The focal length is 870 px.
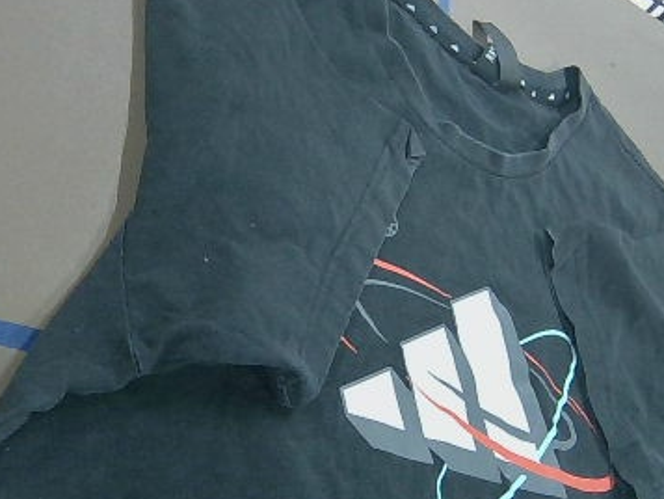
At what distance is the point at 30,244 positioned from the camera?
351 mm

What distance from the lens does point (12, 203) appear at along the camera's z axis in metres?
0.35

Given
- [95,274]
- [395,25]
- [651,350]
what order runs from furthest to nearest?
[651,350], [395,25], [95,274]

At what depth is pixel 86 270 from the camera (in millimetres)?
365

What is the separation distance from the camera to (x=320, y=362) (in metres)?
0.41

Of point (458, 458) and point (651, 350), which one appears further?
point (651, 350)

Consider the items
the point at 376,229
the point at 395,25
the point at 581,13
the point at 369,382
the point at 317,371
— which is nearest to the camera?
the point at 317,371

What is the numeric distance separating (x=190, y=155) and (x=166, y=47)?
0.184 ft

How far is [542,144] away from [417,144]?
0.420ft

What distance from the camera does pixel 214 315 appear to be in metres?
0.37

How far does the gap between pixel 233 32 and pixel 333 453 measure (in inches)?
8.69

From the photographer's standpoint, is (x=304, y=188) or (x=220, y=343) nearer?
(x=220, y=343)

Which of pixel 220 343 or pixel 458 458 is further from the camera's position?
pixel 458 458

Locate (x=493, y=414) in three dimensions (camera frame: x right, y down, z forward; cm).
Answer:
(9.1, 9.3, 49.2)

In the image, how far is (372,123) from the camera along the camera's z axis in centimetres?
50.0

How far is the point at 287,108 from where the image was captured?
0.46 meters

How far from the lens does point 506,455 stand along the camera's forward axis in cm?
48.9

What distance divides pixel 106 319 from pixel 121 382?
27 mm

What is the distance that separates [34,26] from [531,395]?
0.34 m

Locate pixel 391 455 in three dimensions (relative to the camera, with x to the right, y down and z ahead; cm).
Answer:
(3.0, 10.4, 43.6)

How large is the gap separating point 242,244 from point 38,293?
103 mm

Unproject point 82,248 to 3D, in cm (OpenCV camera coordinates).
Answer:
(-10.7, 0.0, 36.7)

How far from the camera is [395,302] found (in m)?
0.47
